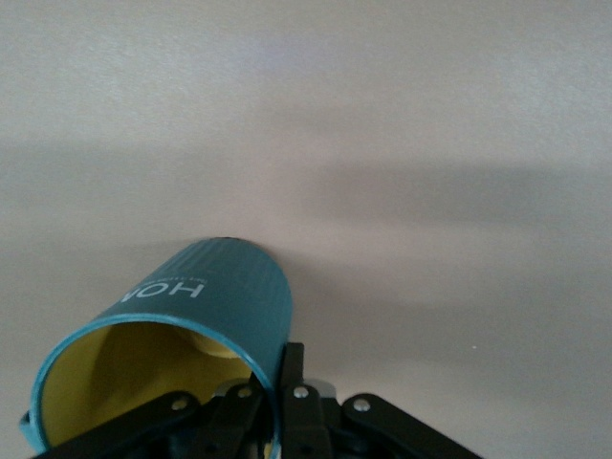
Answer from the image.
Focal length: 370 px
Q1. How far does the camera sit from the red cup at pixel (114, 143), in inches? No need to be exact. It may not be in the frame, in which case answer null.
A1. null

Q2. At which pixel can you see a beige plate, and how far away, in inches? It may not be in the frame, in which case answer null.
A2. null

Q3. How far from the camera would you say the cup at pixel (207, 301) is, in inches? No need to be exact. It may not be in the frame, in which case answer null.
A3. 5 inches.

